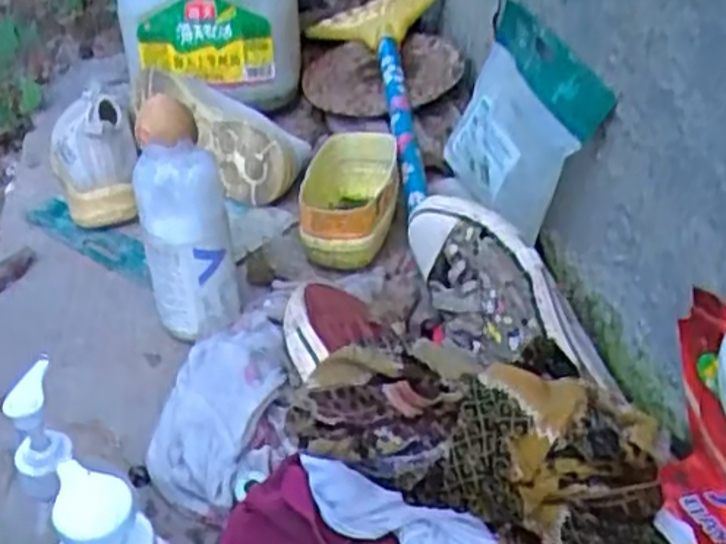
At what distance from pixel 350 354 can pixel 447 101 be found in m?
0.608

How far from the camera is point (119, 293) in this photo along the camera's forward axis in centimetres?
79.5

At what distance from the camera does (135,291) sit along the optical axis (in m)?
0.786

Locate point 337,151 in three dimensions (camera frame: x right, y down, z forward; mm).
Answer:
(-25, -118, 884)

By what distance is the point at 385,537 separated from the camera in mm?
476

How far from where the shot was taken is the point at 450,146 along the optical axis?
2.958ft

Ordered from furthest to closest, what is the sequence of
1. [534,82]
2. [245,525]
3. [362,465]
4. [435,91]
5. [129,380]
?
[435,91], [534,82], [129,380], [245,525], [362,465]

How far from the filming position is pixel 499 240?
61.7 centimetres

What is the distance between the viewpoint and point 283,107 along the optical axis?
1.023 meters

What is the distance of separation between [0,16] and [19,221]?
776 millimetres

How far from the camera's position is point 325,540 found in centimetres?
50.7

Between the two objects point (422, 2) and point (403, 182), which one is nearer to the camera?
point (403, 182)

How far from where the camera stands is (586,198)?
75.8 cm

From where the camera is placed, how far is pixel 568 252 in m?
0.804

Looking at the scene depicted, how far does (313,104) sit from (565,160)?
0.377 metres

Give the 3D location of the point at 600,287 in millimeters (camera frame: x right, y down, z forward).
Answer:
(196, 13, 754)

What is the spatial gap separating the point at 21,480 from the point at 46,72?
3.171 ft

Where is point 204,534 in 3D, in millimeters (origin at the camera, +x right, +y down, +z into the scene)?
(-102, 168, 578)

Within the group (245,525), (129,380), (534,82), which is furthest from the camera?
(534,82)

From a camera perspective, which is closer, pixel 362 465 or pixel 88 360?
pixel 362 465

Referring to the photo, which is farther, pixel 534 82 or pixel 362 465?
pixel 534 82

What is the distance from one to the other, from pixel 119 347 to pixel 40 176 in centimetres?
31.9

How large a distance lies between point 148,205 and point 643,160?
0.360 meters
